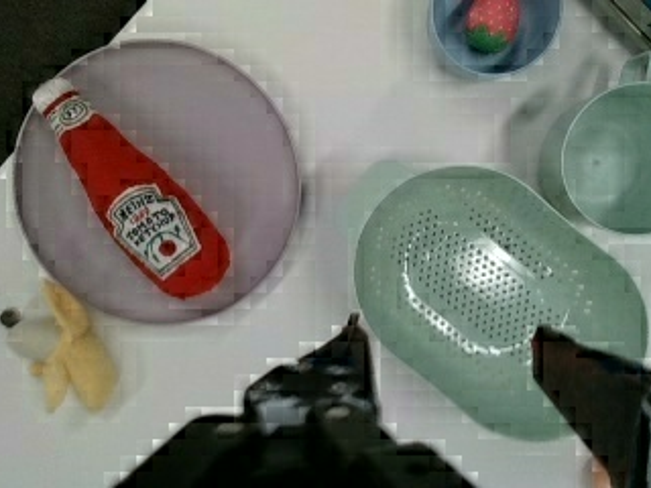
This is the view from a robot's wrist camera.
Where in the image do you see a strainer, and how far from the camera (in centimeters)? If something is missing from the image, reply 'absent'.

(491, 295), 55.2 centimetres

